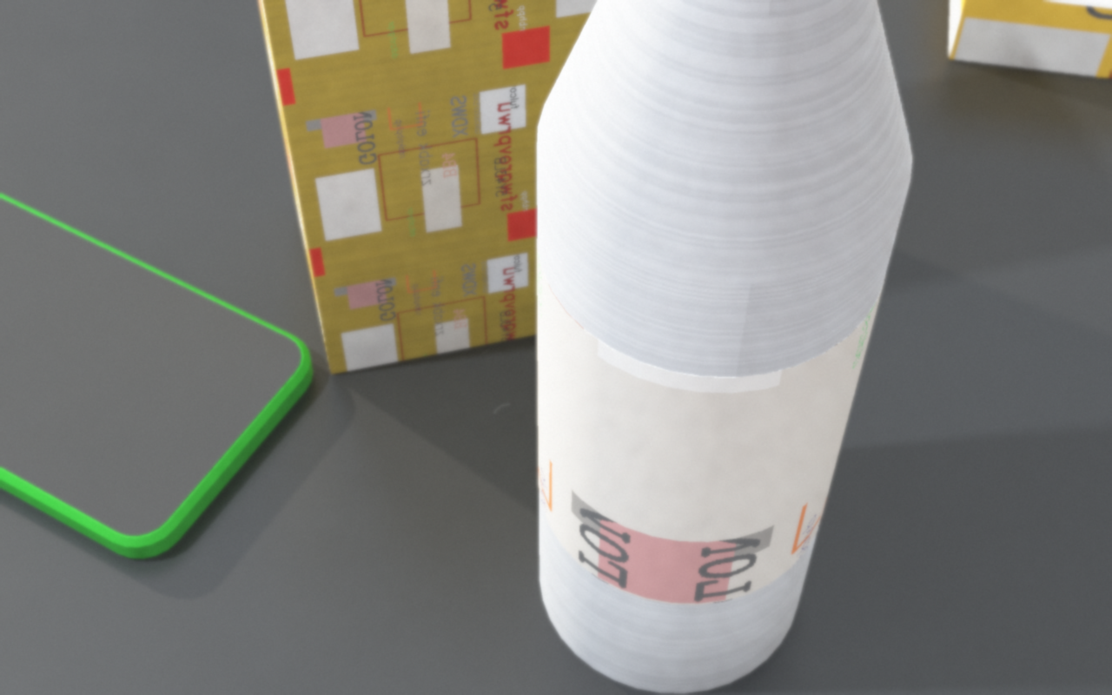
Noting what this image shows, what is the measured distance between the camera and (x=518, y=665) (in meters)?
0.340

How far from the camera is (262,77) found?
45.8 centimetres

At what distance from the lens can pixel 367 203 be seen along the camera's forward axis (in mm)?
345

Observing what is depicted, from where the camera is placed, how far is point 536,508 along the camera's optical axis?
36.5 centimetres

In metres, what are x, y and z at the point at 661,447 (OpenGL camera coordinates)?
(0.018, -0.017, -0.263)

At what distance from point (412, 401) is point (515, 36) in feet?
0.349

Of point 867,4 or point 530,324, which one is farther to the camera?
point 530,324

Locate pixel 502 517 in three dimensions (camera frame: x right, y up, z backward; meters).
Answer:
(-0.013, -0.040, -0.364)

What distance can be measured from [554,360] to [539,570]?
99 millimetres

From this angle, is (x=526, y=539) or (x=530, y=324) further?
(x=530, y=324)

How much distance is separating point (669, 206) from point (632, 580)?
0.103m

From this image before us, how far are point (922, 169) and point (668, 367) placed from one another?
21.6 centimetres

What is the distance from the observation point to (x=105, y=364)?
38.1 centimetres

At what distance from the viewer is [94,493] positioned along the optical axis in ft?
1.173

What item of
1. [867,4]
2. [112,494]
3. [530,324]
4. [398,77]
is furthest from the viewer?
[530,324]

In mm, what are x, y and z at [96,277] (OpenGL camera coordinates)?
(-119, 18, -399)

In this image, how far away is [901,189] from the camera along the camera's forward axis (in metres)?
0.237

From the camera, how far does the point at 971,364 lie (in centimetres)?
39.3

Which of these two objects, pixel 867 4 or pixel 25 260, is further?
pixel 25 260

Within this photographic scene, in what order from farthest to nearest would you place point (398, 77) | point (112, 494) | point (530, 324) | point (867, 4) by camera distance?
point (530, 324) > point (112, 494) > point (398, 77) > point (867, 4)

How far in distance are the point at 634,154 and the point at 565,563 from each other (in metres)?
0.120

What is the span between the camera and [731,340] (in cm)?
23.8
